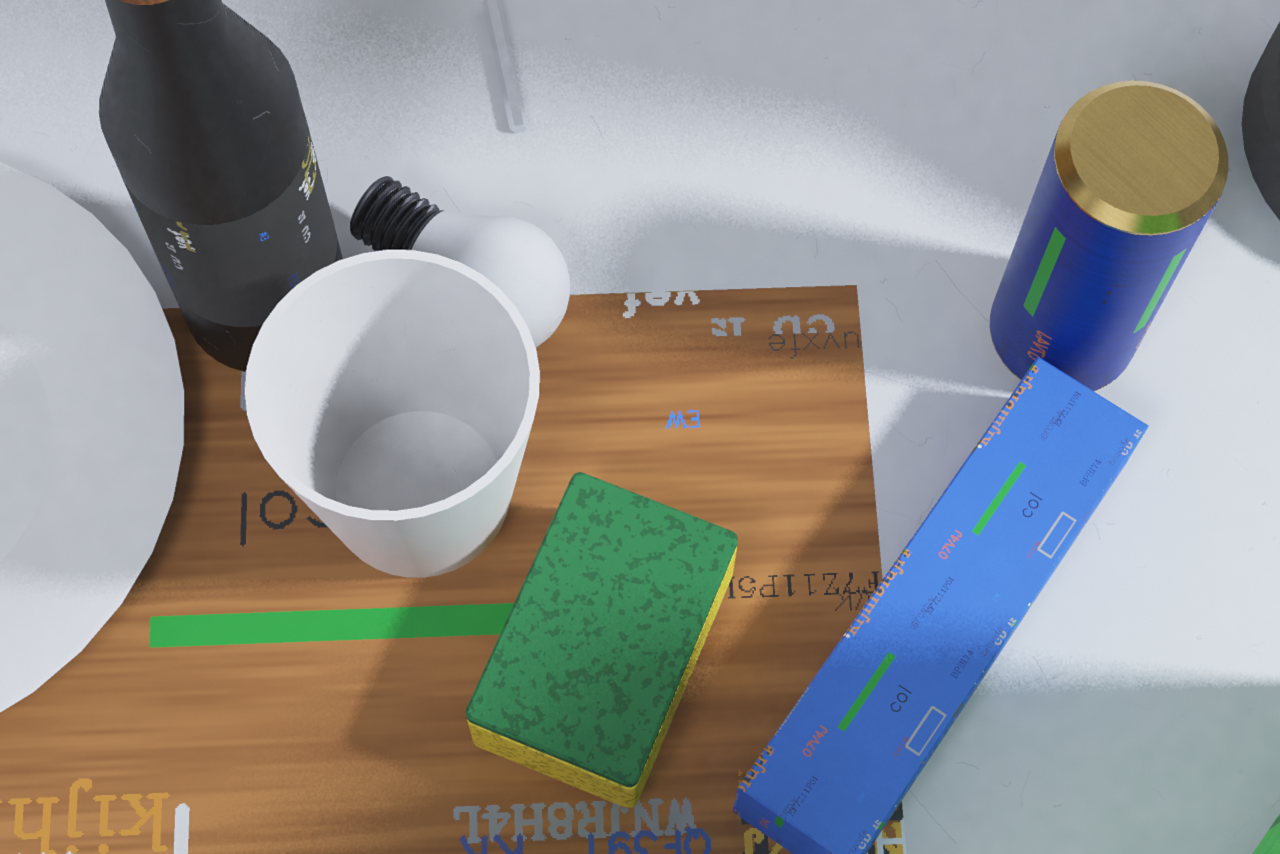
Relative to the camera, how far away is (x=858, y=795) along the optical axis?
0.681 m

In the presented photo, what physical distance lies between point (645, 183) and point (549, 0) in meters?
0.087

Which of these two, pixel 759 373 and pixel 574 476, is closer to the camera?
pixel 574 476

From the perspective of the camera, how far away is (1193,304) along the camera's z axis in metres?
0.787

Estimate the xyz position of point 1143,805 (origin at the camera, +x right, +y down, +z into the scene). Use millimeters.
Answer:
(167, 125, 719)

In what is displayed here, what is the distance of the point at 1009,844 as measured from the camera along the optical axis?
0.714 meters

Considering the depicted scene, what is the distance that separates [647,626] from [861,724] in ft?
0.246

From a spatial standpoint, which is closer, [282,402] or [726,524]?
[282,402]

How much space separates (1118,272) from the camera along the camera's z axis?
0.677 metres

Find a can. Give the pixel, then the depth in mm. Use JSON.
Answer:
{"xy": [1107, 230], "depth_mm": 656}

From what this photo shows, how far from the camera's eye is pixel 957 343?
0.781m

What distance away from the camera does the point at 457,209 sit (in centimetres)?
79.9

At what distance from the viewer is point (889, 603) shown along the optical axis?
0.704 metres

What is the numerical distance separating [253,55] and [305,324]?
95mm

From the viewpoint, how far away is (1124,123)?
662 millimetres

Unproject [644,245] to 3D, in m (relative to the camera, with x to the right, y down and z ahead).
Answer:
(0.002, -0.066, 0.794)

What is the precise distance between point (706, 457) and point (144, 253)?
21.9 cm

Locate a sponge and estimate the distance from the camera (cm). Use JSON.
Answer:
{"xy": [602, 639], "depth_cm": 69.8}
